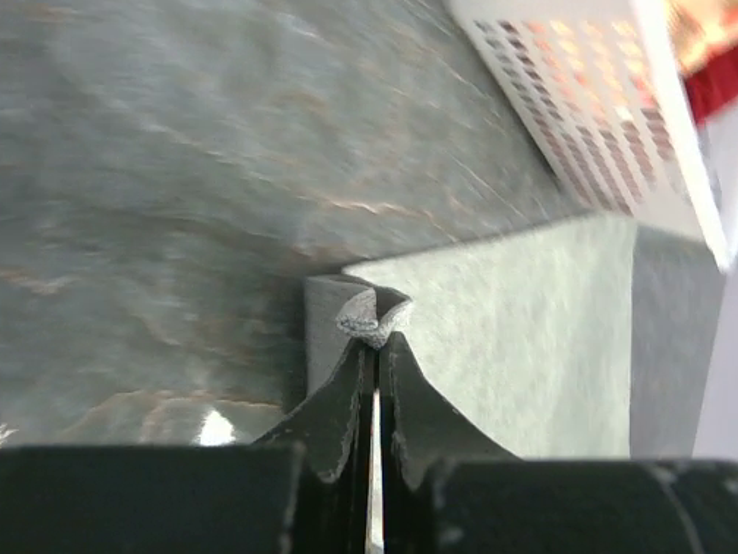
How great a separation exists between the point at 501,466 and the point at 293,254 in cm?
19.2

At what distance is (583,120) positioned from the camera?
28.5cm

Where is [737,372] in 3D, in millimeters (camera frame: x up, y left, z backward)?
(-145, -555, -844)

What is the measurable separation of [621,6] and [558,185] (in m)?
0.20

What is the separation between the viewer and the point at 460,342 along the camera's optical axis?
1.031 ft

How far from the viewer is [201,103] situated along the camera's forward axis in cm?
18.7

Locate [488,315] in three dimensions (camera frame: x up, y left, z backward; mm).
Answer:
(-23, -70, -334)

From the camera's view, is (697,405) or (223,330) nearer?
(223,330)

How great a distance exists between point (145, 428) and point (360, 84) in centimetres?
15.6

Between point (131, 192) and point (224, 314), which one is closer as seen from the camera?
point (131, 192)

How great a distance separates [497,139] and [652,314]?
1.188 ft

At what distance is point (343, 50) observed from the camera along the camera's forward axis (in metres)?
0.23

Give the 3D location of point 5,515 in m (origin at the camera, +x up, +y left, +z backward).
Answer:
(-0.013, 0.020, -0.032)

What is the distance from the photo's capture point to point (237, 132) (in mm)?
198

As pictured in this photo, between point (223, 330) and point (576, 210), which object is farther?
point (576, 210)

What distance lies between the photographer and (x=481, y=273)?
32.3 centimetres

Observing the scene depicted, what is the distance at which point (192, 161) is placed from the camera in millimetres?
186

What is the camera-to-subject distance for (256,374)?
0.21m

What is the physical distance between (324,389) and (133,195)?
103 millimetres

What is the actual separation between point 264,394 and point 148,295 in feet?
0.20

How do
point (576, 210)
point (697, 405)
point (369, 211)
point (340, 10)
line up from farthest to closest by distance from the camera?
point (697, 405) > point (576, 210) > point (369, 211) > point (340, 10)

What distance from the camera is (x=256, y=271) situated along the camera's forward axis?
208mm

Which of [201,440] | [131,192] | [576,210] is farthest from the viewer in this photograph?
[576,210]
